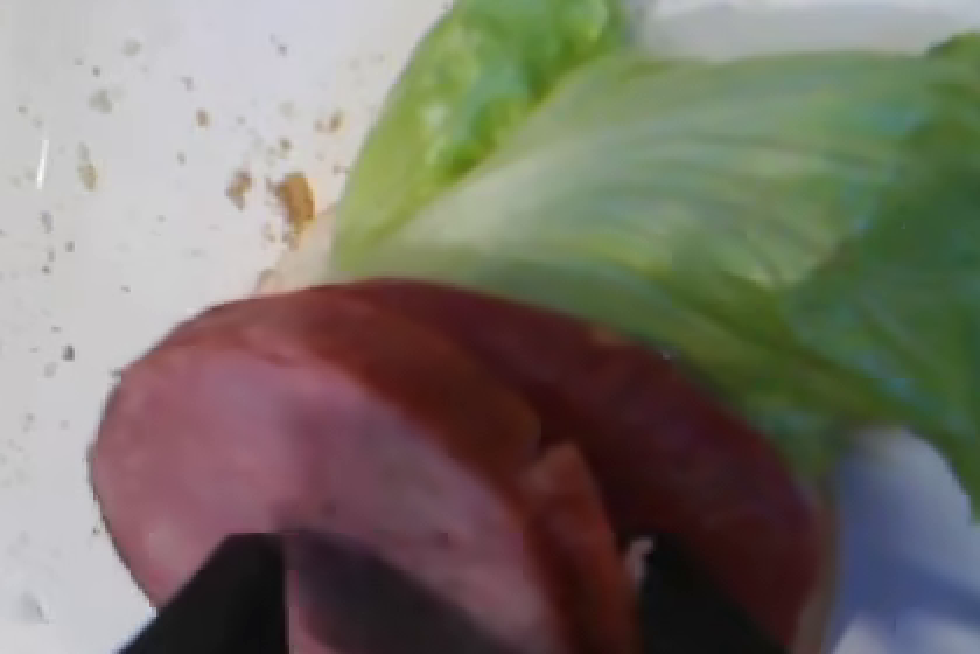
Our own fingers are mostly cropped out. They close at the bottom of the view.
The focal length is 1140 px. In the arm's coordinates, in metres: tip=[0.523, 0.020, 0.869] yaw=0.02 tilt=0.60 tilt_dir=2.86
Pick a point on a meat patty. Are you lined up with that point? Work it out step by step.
Meat patty: at (311, 512)
Going straight down, the gripper lands at: (452, 626)
Gap right in the image ≈ -0.009 m
Gap up in the image ≈ 0.015 m
Image right, in the arm's axes = (cos(yaw), sin(yaw)) = (cos(0.02), sin(0.02)) = (1.000, 0.020)
Image up, in the arm's axes = (-sin(yaw), cos(yaw)) = (-0.020, 1.000)
Move = gap right * image right + gap up * image up = -0.009 * (1.000, 0.020) + 0.015 * (-0.020, 1.000) = (-0.009, 0.015) m
New position = tip + move = (0.523, 0.020) + (-0.009, 0.015) = (0.514, 0.035) m
Length of the move = sqrt((-0.009)^2 + 0.015^2) = 0.017 m
Lined up (within 0.02 m)? 0.017 < 0.02, so yes
